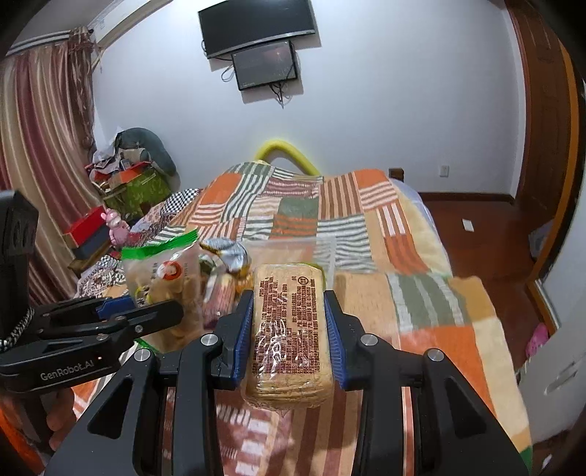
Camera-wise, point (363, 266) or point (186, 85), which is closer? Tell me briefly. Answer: Point (363, 266) is closer.
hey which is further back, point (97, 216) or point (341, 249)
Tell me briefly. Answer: That would be point (97, 216).
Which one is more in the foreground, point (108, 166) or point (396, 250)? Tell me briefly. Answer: Point (396, 250) is in front.
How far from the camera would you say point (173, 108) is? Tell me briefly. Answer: Somewhere near 1327 mm.
